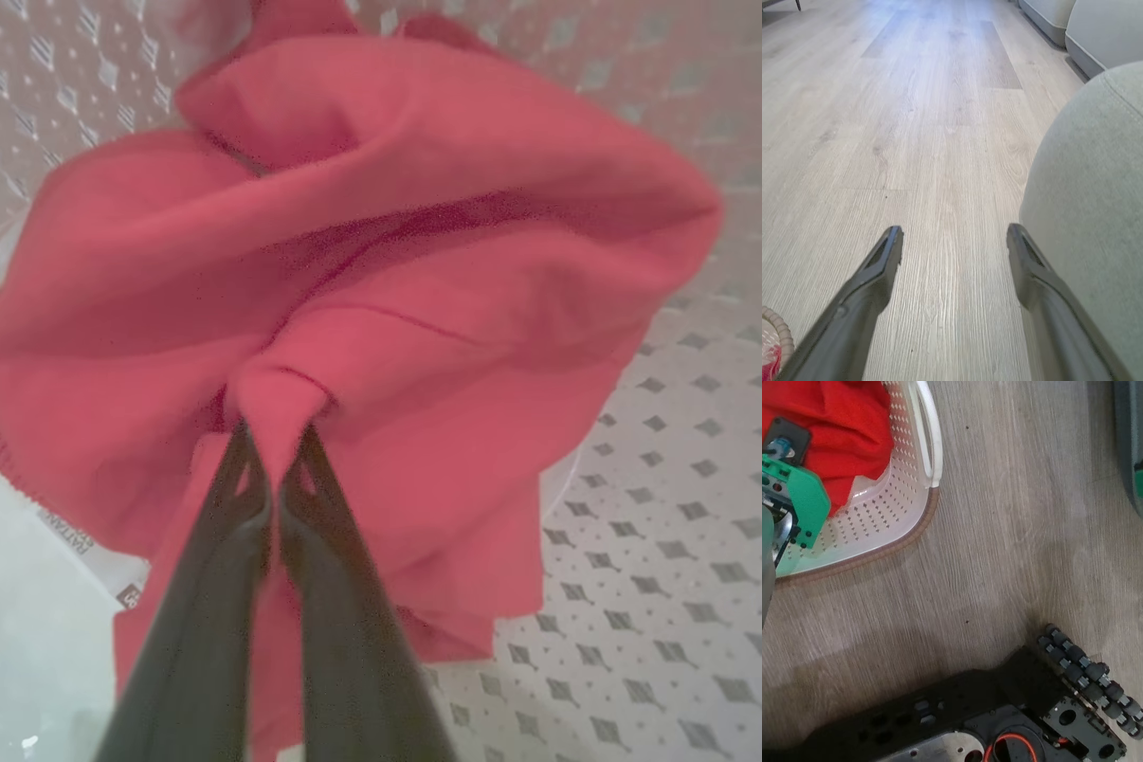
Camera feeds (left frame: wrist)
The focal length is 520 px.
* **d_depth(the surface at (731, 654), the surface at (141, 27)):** 2.6 centimetres
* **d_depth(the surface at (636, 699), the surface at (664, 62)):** 3.5 centimetres
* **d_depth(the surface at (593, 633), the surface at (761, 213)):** 4.3 centimetres
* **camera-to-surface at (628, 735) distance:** 13.5 centimetres
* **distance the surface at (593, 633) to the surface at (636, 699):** 2.0 centimetres
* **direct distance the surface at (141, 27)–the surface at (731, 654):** 20.1 centimetres
